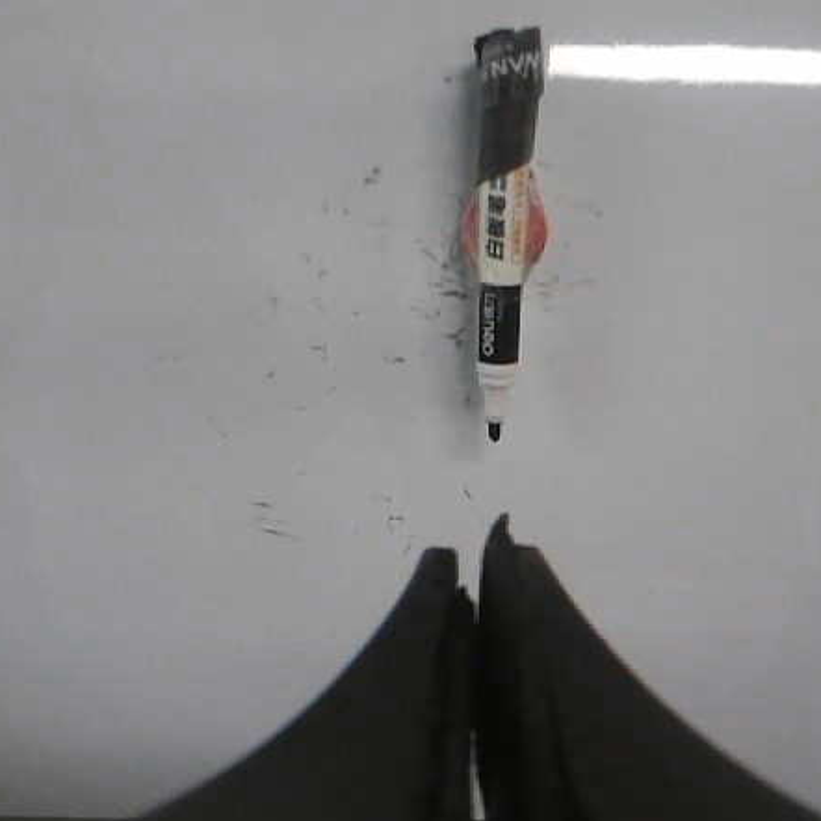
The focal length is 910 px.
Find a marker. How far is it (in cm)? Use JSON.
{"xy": [504, 221], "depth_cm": 29.4}
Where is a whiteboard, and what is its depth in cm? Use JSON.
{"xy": [190, 428], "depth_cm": 34.6}
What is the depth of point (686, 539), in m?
0.36
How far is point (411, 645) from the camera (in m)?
0.09
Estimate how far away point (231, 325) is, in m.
0.33
